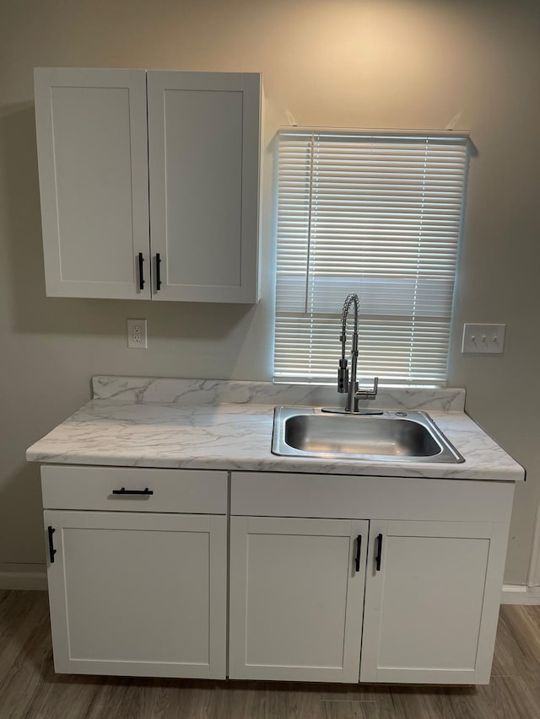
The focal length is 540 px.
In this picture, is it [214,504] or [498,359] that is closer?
[214,504]

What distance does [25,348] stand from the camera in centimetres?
223

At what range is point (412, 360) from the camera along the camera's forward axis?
223 cm

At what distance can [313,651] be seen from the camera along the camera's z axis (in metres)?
1.80

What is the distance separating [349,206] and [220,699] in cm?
186

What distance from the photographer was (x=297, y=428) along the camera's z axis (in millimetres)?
2117

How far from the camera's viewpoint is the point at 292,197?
211cm

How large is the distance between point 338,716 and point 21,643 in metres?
1.24

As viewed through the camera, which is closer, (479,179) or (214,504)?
(214,504)

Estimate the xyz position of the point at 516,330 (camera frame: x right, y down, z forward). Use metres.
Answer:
(1.01, -0.12, 2.19)

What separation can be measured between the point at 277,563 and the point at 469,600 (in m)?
0.64

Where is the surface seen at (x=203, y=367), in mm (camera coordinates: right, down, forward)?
(-277, 32, 2246)

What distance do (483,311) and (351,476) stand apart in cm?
98

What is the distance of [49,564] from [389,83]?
209 cm

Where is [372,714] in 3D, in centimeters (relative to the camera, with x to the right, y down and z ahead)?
(35, 120, 182)

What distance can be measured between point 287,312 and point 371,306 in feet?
1.13

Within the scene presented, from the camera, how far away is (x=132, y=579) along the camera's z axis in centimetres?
176

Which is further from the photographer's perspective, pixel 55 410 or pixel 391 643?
pixel 55 410

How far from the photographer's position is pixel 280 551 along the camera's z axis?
173 centimetres

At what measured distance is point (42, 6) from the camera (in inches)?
77.9

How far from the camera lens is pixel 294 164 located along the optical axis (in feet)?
6.84
